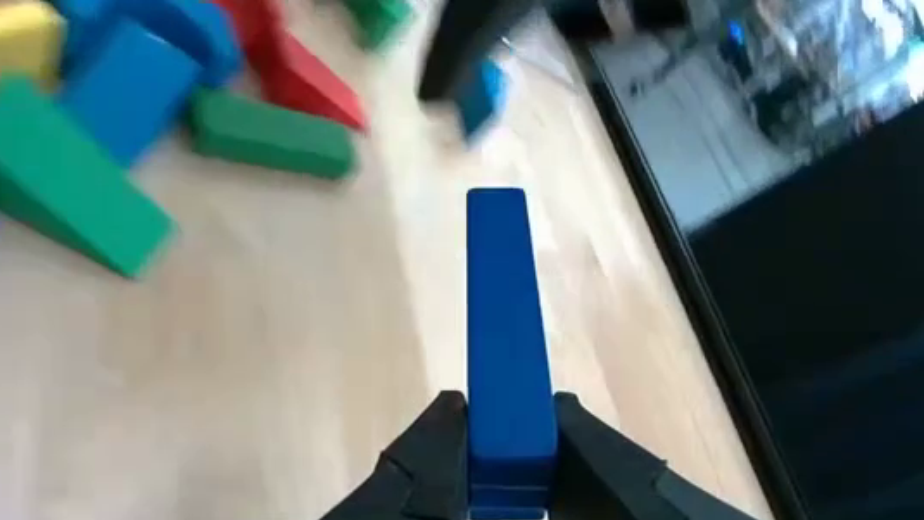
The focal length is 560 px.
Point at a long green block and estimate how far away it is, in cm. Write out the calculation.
Position in the image: (23, 154)
Opposite edges: (18, 220), (92, 140)
Apparent size = sqrt((92 - 18)^2 + (220 - 140)^2) = 109 px
True size: about 3.4 cm
Depth = focal length * true size / apparent size = 560 * 3.4 / 109 = 17.5 cm
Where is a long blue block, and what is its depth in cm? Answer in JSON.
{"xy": [133, 80], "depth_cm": 20.5}
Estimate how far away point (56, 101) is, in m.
0.19
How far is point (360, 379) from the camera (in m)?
0.23
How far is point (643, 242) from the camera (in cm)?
49.1
